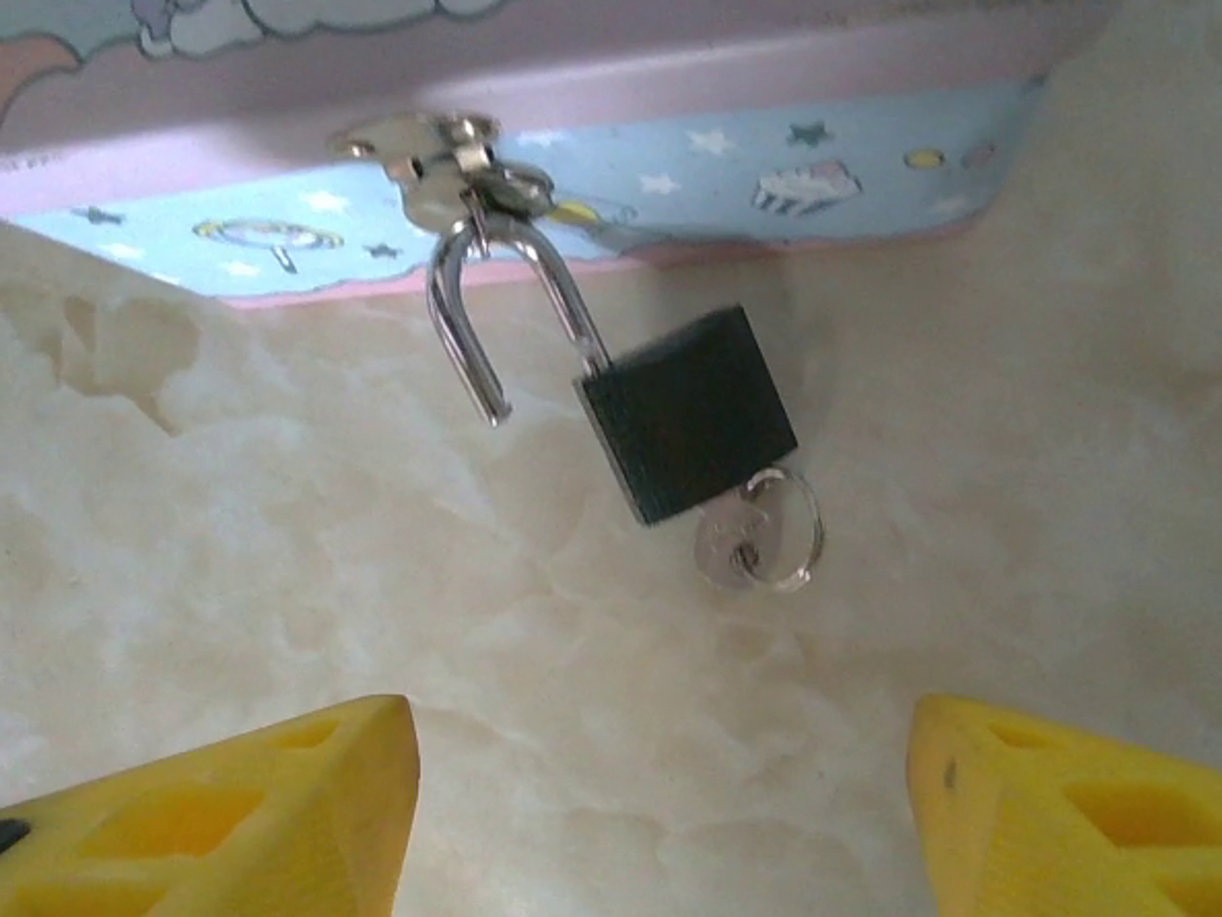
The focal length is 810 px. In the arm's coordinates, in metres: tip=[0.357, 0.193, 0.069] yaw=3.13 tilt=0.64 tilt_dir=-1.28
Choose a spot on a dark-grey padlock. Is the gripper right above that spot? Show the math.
Dark-grey padlock: pixel (685, 415)
Where the gripper would land: (729, 671)
Offset right in the picture: about -0.005 m
Offset up in the picture: about 0.045 m
Picture right, in the arm's axes = (cos(yaw), sin(yaw)) = (cos(3.13), sin(3.13)) = (-1.000, 0.012)
Picture up, in the arm's axes = (-sin(yaw), cos(yaw)) = (-0.012, -1.000)
Move = offset right * picture right + offset up * picture up = -0.005 * (-1.000, 0.012) + 0.045 * (-0.012, -1.000) = (0.004, -0.045) m
Target = tip + move = (0.357, 0.193) + (0.004, -0.045) = (0.361, 0.148) m
Length of the move = sqrt(0.004^2 + (-0.045)^2) = 0.045 m
Lined up (within 0.02 m)? 0.045 >= 0.02, so no
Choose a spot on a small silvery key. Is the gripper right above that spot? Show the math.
Small silvery key: pixel (736, 542)
Where the gripper would land: (729, 671)
Offset right in the picture: about 0.002 m
Offset up in the picture: about 0.023 m
Picture right, in the arm's axes = (cos(yaw), sin(yaw)) = (cos(3.13), sin(3.13)) = (-1.000, 0.012)
Picture up, in the arm's axes = (-sin(yaw), cos(yaw)) = (-0.012, -1.000)
Move = offset right * picture right + offset up * picture up = 0.002 * (-1.000, 0.012) + 0.023 * (-0.012, -1.000) = (-0.002, -0.023) m
Target = tip + move = (0.357, 0.193) + (-0.002, -0.023) = (0.355, 0.170) m
Length of the move = sqrt((-0.002)^2 + (-0.023)^2) = 0.023 m
Lined up (within 0.02 m)? 0.023 >= 0.02, so no
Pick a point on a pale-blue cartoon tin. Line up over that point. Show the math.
Pale-blue cartoon tin: pixel (617, 71)
Where the gripper would land: (729, 671)
Offset right in the picture: about -0.001 m
Offset up in the picture: about 0.073 m
Picture right, in the arm's axes = (cos(yaw), sin(yaw)) = (cos(3.13), sin(3.13)) = (-1.000, 0.012)
Picture up, in the arm's axes = (-sin(yaw), cos(yaw)) = (-0.012, -1.000)
Move = offset right * picture right + offset up * picture up = -0.001 * (-1.000, 0.012) + 0.073 * (-0.012, -1.000) = (0.000, -0.073) m
Target = tip + move = (0.357, 0.193) + (0.000, -0.073) = (0.357, 0.120) m
Length of the move = sqrt(0.000^2 + (-0.073)^2) = 0.073 m
Lined up to begin with (within 0.02 m)? 0.073 >= 0.02, so no
